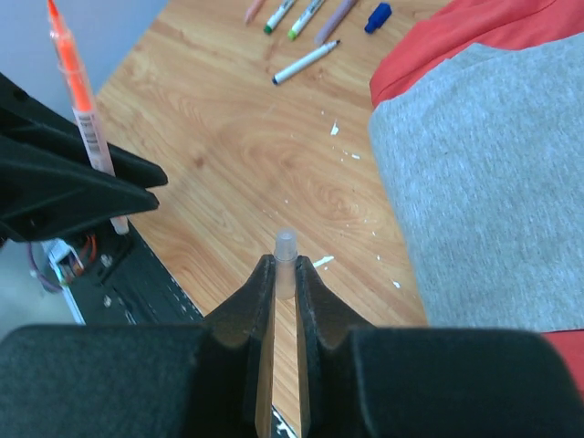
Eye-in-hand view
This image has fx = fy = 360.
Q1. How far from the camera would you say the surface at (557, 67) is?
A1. approximately 239 mm

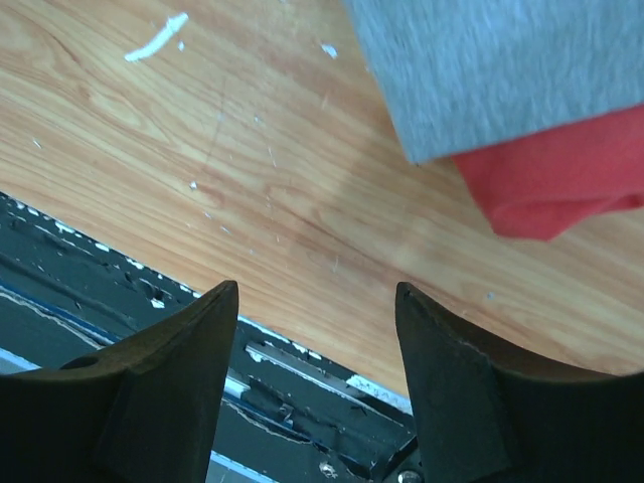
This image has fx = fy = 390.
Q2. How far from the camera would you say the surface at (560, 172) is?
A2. approximately 123 mm

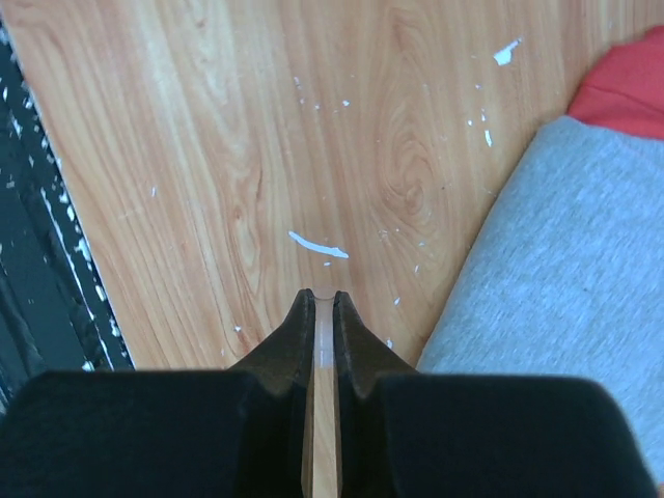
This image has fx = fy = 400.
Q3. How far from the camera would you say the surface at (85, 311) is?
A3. approximately 203 mm

